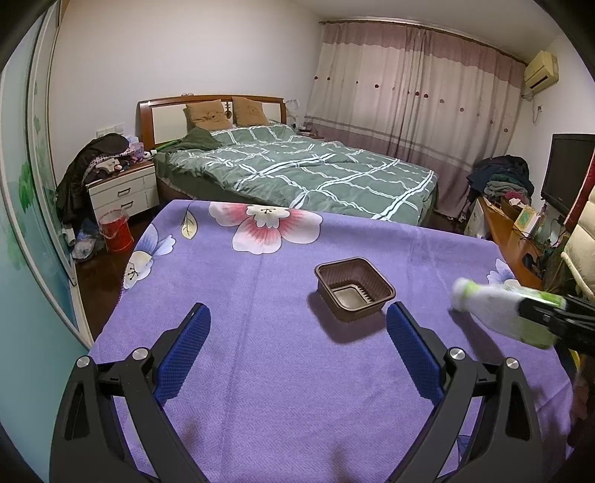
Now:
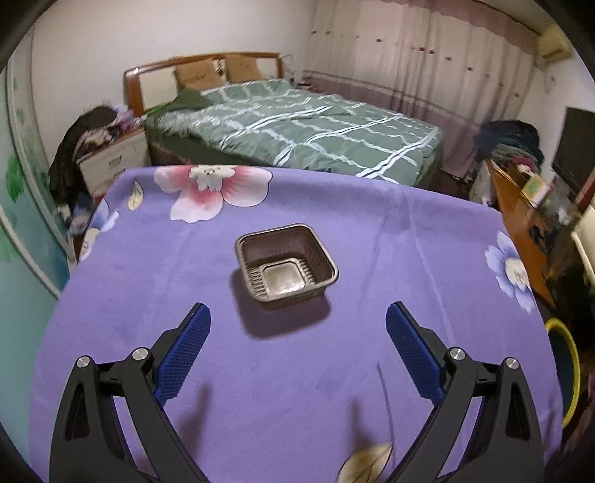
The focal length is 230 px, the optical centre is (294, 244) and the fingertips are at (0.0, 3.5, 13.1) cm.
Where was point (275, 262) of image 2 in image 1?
[339, 288]
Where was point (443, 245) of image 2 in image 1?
[457, 273]
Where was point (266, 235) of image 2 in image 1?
[335, 265]
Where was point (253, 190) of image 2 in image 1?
[307, 230]
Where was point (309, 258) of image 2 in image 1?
[365, 284]
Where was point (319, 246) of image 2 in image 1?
[377, 273]
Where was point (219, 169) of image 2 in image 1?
[274, 209]
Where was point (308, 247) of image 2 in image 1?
[364, 275]
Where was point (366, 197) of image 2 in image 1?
[396, 237]
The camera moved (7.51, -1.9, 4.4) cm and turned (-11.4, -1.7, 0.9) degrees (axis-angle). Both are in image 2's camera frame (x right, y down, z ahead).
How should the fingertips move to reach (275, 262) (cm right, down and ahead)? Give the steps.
Match in image 1: (339, 288)
Lens distortion: small
With the camera's turn undone = (339, 288) rotated by (11.4, 1.7, -0.9) degrees = (346, 241)
Disparity in x = 346 - 275 = 71 px
Pixels from centre = 346 - 294 = 52 px
Depth = (focal length * move right - pixels from centre * move ahead) / disparity = (230 * 7.51 - 52 * 4.4) / 71 = (1727.3 - 228.8) / 71 = 1498.5 / 71 = 21.1 cm
Right of the camera = (x - centre x) * depth / focal length = (275 - 294) * 21.1 / 230 = -1.7 cm
Down from the camera = (y - centre y) * depth / focal length = (262 - 244) * 21.1 / 230 = 1.7 cm
Offset = (right, down, depth) - fingertips = (-1.7, 1.7, 21.1) - (0.0, 3.5, 13.1) = (-1.7, -1.8, 8.0) cm
Would closing now pinch that exact spot? no
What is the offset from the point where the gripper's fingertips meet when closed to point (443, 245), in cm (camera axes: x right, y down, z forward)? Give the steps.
Match in image 1: (457, 273)
Lens distortion: too large to triangulate
Depth ~ 23.9 cm
Right of the camera ~ 18.2 cm
Down from the camera ~ 0.0 cm
Offset = (right, down, depth) - fingertips = (18.2, 0.0, 23.9) - (0.0, 3.5, 13.1) = (18.2, -3.5, 10.8) cm
Would closing now pinch that exact spot? no
